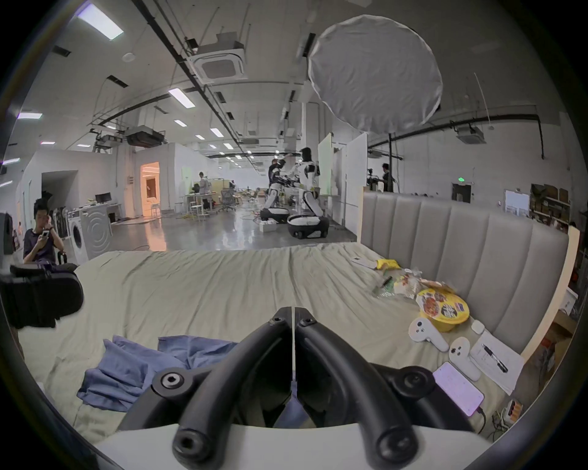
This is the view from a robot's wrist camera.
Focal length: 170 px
Is the separation between the surface at column 329, row 298 and the camera under 30 centimetres?
Nope
In this picture, how far from the camera is the surface at column 314, row 126?
534 centimetres.
30 centimetres — is the surface at column 395, row 254 closer than that to the camera?
Nope
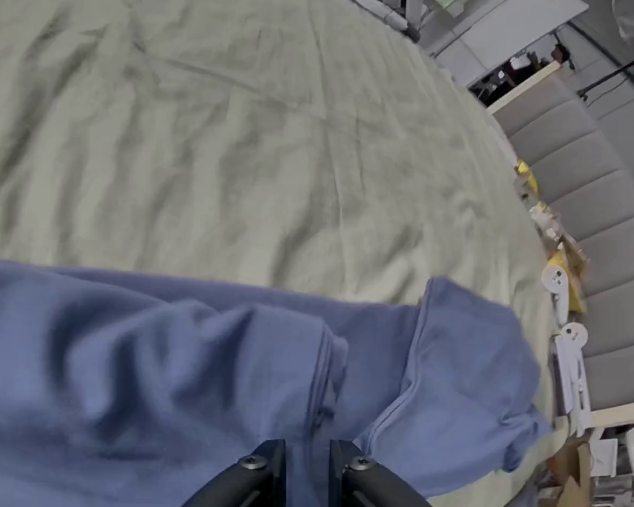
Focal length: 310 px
Is the separation between the surface at column 197, row 234 and the camera under 30 centimetres?
Yep
In this picture, how far from the camera is the surface at column 425, row 138?
40 centimetres.
27 centimetres — is the surface at column 274, row 203 closer than that to the camera?
Yep
